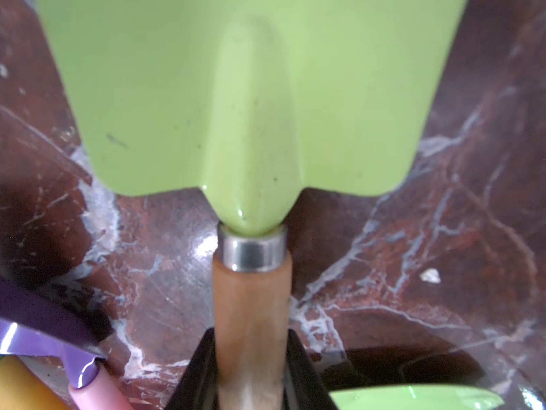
### Compute the depth of the spot at pixel <287, 264> in camera coordinates. Answer in a sentence.
The z-distance from the camera to the spot at pixel <287, 264> is 6.2 cm.

### Seen from the camera, which is farther off, the spot at pixel <174, 226> or the spot at pixel <506, 37>? Answer in a sentence.
Of the spot at pixel <174, 226> and the spot at pixel <506, 37>, the one sitting further away is the spot at pixel <174, 226>.

### In this picture, how far from the camera is the spot at pixel <486, 294>? Answer in a sentence.
The camera is separated from the spot at pixel <486, 294> by 9.1 cm.

### From where this photo was taken, how far away is the spot at pixel <92, 350>? Answer in a sentence.
The range from the camera to the spot at pixel <92, 350> is 8.9 cm.

### distance from camera to the spot at pixel <94, 249>? Answer in a sentence.
The depth of the spot at pixel <94, 249> is 8.0 cm.

### Work out how far the spot at pixel <506, 37> is from the spot at pixel <287, 264>. Reply in plain English.
Straight-line distance, the spot at pixel <506, 37> to the spot at pixel <287, 264>: 6.4 cm.

### Please report the distance between the lens and the spot at pixel <159, 311>. Answer in a sentence.
From the viewpoint of this photo, the spot at pixel <159, 311> is 9.9 cm away.

### Estimate how far the spot at pixel <92, 350> lies from the spot at pixel <94, 249> in the physical scene. Answer in a sentence.
The estimated distance from the spot at pixel <92, 350> to the spot at pixel <94, 249> is 4.3 cm.

